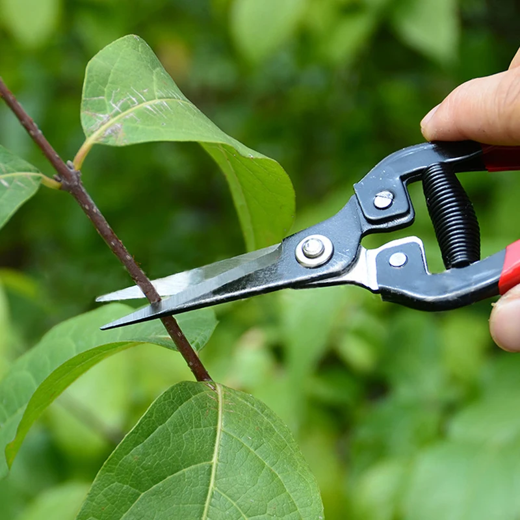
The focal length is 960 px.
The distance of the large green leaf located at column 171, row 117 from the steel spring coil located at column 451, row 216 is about 90mm.
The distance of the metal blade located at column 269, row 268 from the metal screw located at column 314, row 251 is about 15mm.
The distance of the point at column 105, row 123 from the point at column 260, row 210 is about 57mm.
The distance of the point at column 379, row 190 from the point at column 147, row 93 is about 81mm.
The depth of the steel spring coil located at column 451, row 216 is 293mm.
